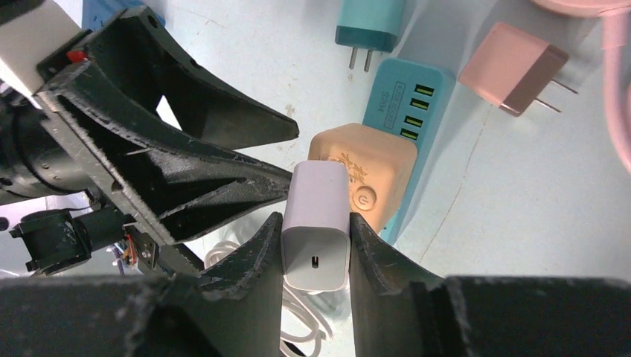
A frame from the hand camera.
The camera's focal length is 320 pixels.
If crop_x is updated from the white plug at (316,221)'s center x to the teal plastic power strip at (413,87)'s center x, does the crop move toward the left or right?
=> right
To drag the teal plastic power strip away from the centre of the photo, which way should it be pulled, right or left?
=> right
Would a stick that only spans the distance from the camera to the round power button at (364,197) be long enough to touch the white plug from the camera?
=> yes
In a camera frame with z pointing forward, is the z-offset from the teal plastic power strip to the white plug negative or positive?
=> negative
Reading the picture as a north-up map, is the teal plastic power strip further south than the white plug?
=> no
